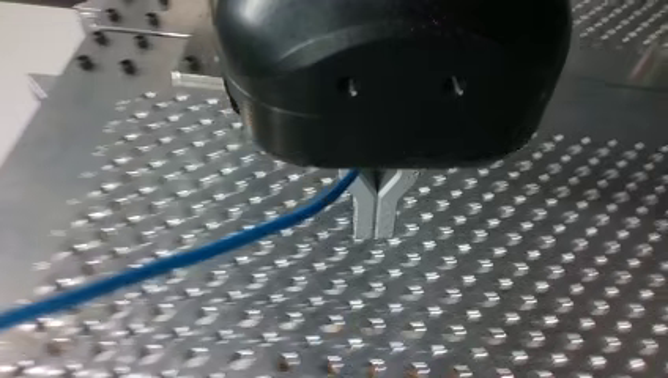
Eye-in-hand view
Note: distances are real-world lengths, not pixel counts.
If I drew a straight line from the point at [470, 226] to the point at [63, 257], how long would it be?
Answer:
0.216 m.
Hey, which is nearer the camera, the point at [172, 21] or the point at [470, 226]?
Answer:
The point at [470, 226].
Given the point at [504, 298] and the point at [174, 52], return the one farther from the camera.
Answer:
The point at [174, 52].
